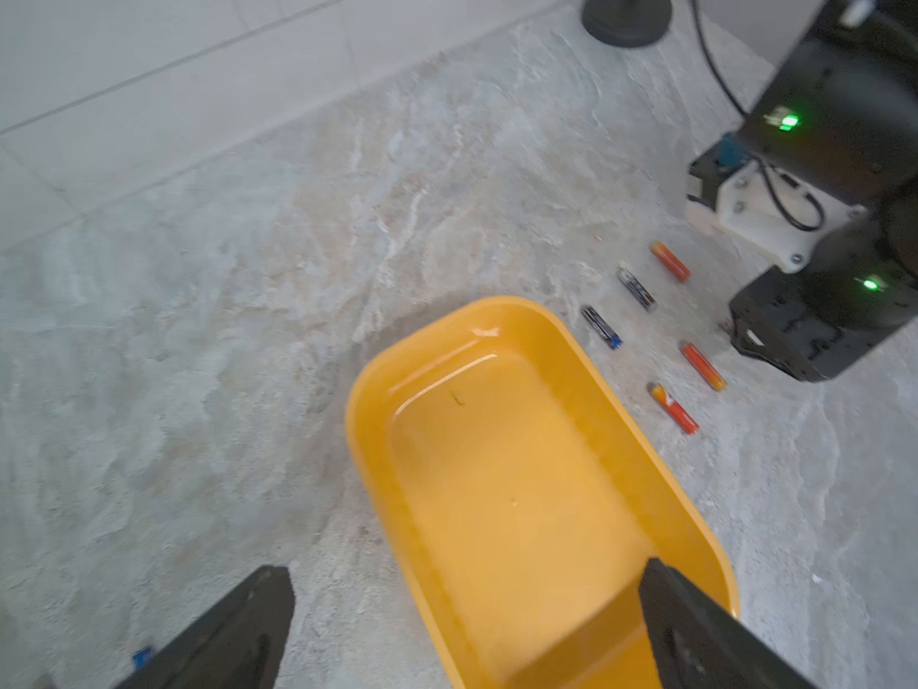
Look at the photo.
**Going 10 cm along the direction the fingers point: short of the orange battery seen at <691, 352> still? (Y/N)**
Y

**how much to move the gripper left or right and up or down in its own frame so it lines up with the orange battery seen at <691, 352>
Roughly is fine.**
Move the gripper 18 cm right and 5 cm down.

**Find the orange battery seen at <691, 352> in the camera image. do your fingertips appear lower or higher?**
In the camera image, the fingertips appear lower than the orange battery seen at <691, 352>.

